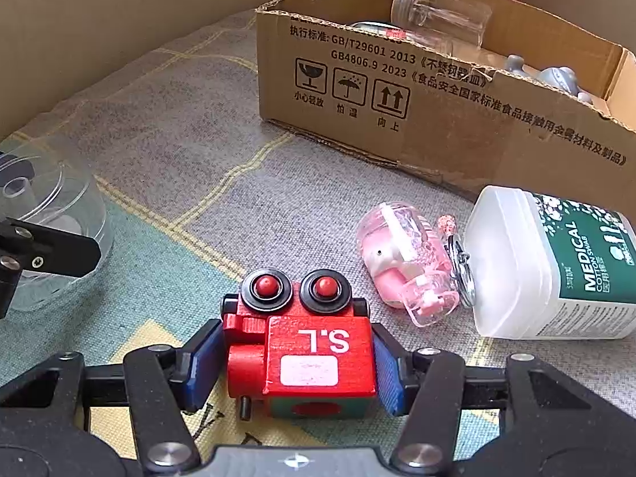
If I tell someone standing where the camera is to look right of the white bottle at column 556, row 267 to find the pink toy at column 401, row 249, is that correct advice? no
If you ran np.flipud on the photo, which side would the small bottle at column 419, row 7 appear on, left or right? right
If each object's y is its pixel distance from the top edge of the image, which is nearer zero, the pink toy at column 401, row 249 or the small bottle at column 419, row 7? the small bottle
If this shot were displayed mirrored, like a selfie preview, is the pink toy at column 401, row 249 on the left or right of the white bottle at column 556, row 267? right
Suppose a cable pulls the small bottle at column 419, row 7 and the pink toy at column 401, row 249 toward the lens at the same speed. Does the small bottle at column 419, row 7 arrive first? no
Discarding the one that sits lower in the picture, which of the white bottle at column 556, row 267 or the small bottle at column 419, row 7 is kept? the small bottle
